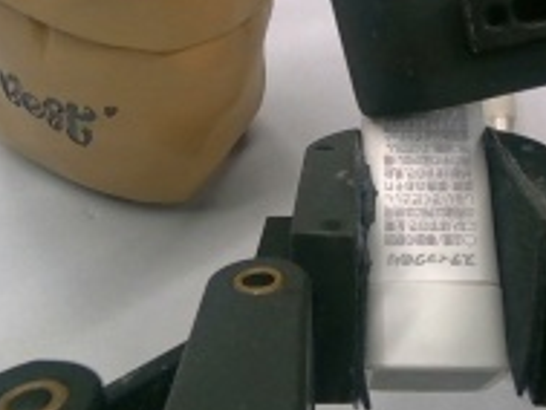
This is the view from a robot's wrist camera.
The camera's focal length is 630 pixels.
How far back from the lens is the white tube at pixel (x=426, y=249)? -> ~86 millimeters
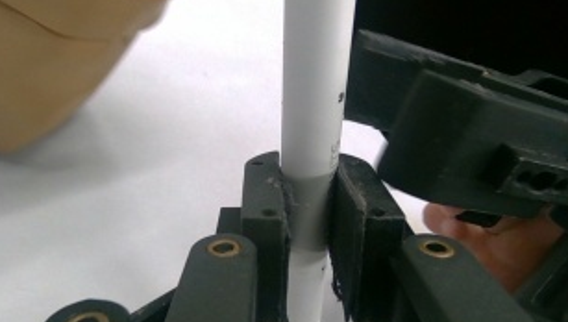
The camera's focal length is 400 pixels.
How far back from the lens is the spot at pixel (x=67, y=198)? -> ~139 millimeters
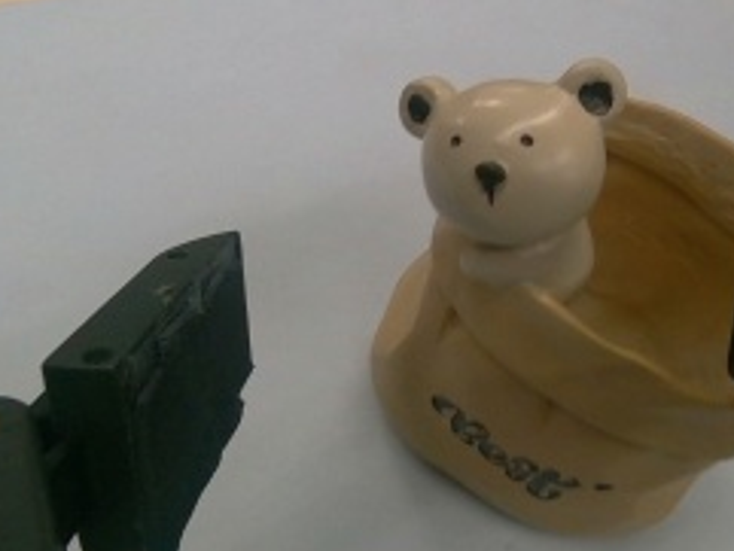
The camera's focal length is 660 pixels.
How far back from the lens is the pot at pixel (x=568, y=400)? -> ~112 millimeters
